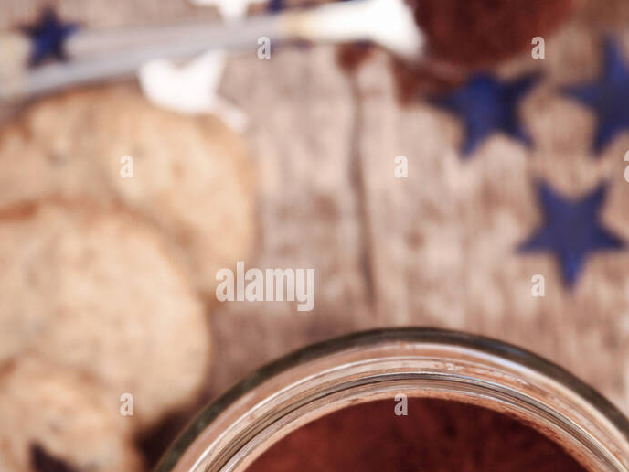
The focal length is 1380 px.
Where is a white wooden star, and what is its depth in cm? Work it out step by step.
Location: (190, 87)
Opposite edges: (140, 69), (247, 118)
Apparent size = sqrt((247 - 140)**2 + (118 - 69)**2) = 118 px
Physical size ~ 2.7 cm
Distance from the camera = focal length * physical size / apparent size = 1380 * 2.7 / 118 = 31.6 cm
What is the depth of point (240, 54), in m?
0.32
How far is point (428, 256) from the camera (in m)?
0.31
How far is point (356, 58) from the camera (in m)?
0.31
